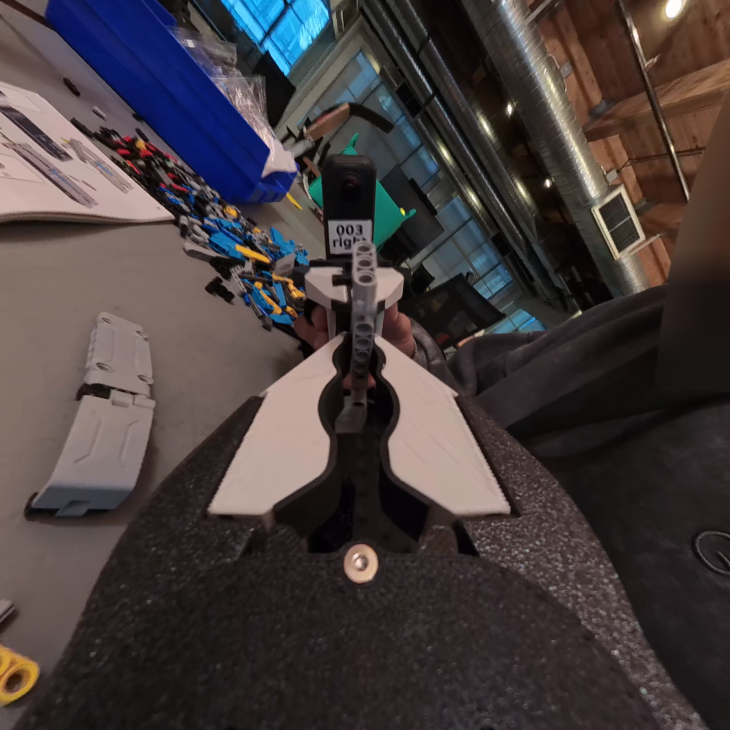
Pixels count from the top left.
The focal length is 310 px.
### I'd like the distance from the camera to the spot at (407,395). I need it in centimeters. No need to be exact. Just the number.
9

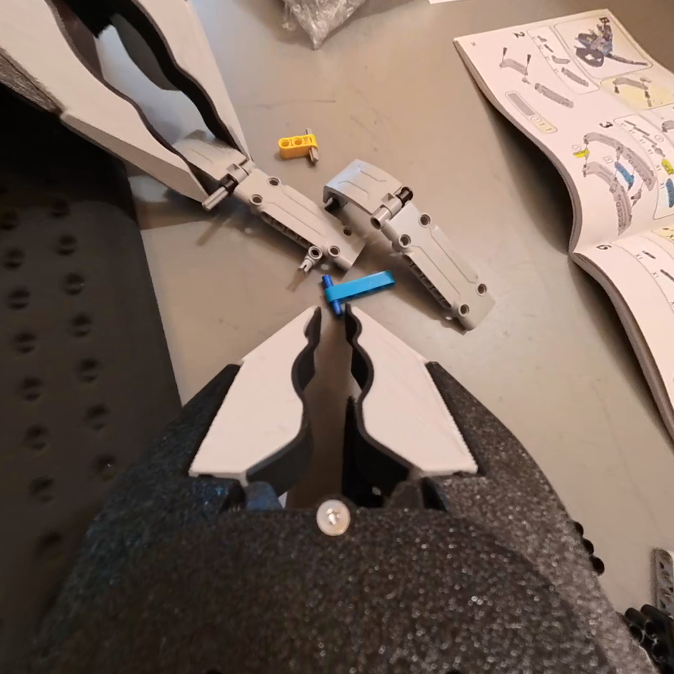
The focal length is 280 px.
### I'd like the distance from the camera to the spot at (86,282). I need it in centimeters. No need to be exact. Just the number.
13

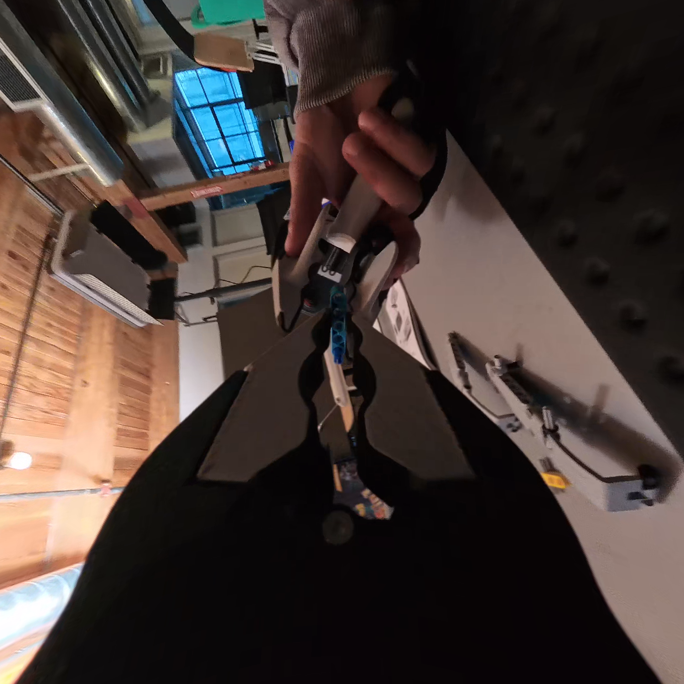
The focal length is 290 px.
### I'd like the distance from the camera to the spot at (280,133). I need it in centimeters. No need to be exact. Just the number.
479

